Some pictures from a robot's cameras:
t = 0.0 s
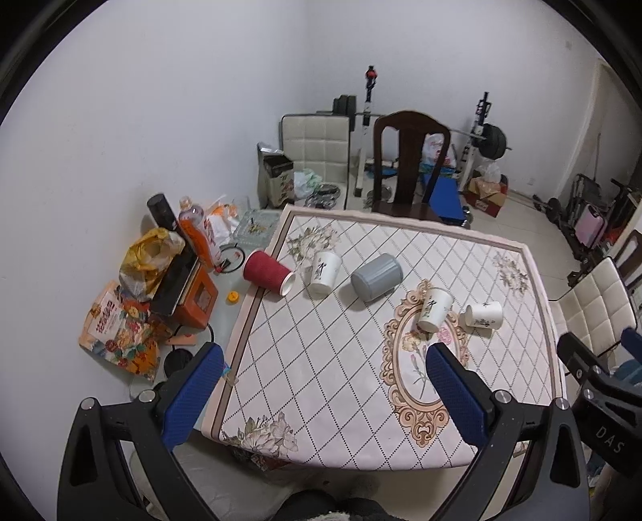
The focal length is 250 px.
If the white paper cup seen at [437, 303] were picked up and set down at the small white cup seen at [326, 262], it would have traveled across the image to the left.
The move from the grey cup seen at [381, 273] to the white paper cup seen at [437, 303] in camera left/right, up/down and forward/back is 0.12 m to the right, 0.07 m down and 0.04 m back.
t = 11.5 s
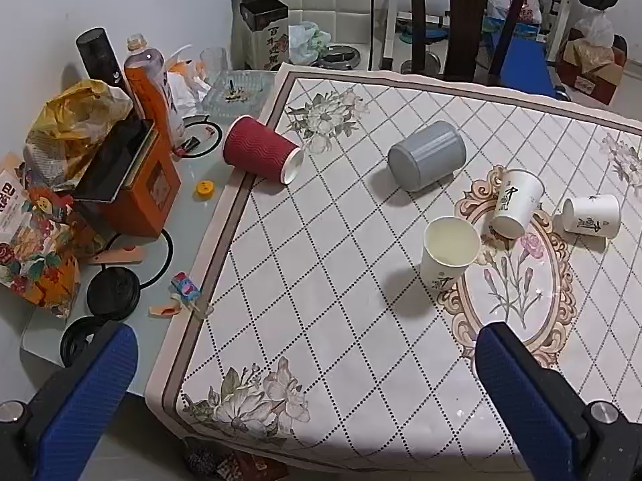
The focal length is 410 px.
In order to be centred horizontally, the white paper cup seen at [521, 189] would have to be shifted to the left.
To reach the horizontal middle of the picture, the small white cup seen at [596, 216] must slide left.
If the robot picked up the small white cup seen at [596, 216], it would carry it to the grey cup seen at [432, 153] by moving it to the left in the frame.
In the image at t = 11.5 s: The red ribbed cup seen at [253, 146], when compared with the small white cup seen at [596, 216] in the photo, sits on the left.
